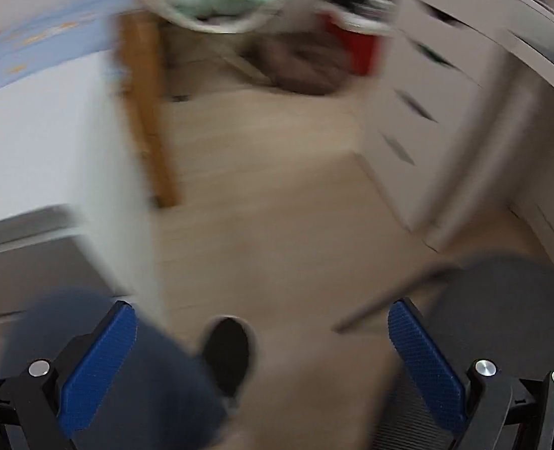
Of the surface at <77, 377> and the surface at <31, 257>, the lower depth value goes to the surface at <77, 377>.
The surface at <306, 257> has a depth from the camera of 774 mm.
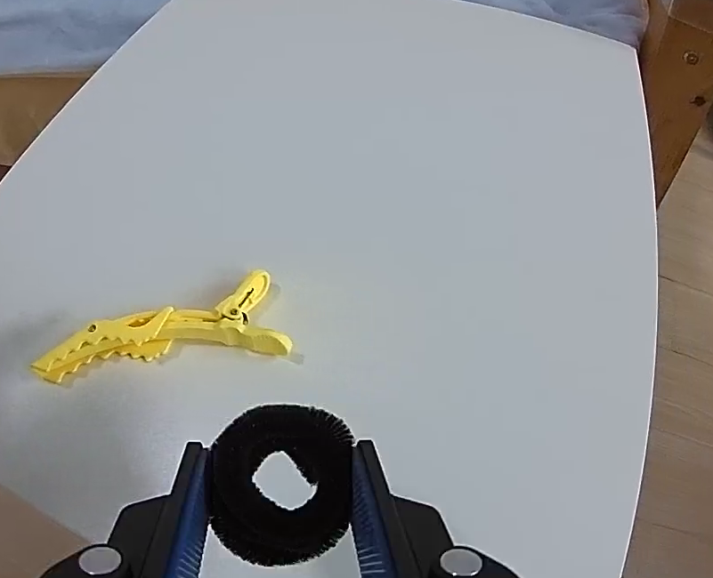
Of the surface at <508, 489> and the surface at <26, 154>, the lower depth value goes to the surface at <508, 489>.
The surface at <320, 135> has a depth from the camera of 269 mm.
